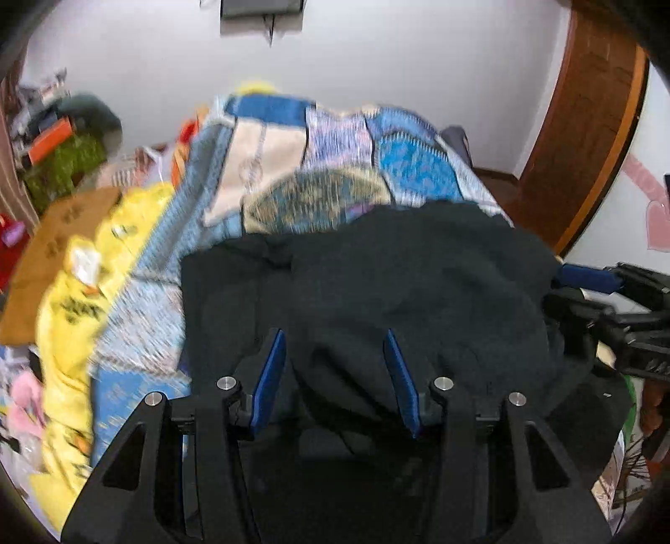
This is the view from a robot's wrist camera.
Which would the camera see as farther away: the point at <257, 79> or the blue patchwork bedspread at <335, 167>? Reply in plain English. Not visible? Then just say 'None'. My answer is the point at <257, 79>.
